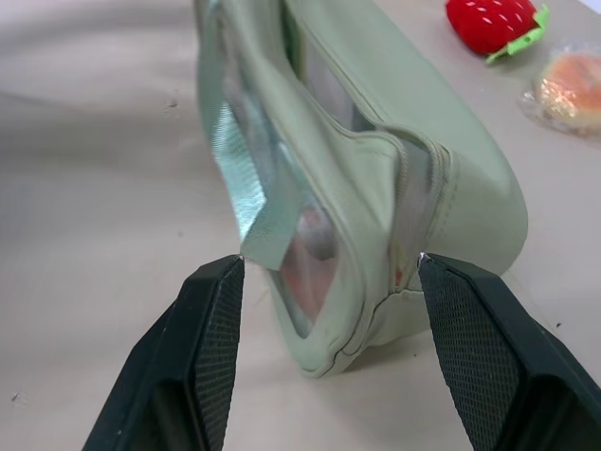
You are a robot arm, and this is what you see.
1. What's the as-the-crow-flies distance from the spot at (384, 119) to the spot at (321, 54)?
1. 4.4 centimetres 2. 2.8 centimetres 3. 1.2 centimetres 4. 1.8 centimetres
1
2. Estimate how far from the lens the spot at (383, 293) is.
1. 12.3 centimetres 2. 26.6 centimetres 3. 57.6 centimetres 4. 124.7 centimetres
1
3. distance camera the spot at (321, 54)
1. 14.7 centimetres 2. 7.7 centimetres 3. 4.1 centimetres
1
4. Can you tell how far the spot at (384, 119) is from the camera?
1. 2.7 centimetres 2. 27.2 centimetres 3. 12.5 centimetres 4. 5.8 centimetres
3
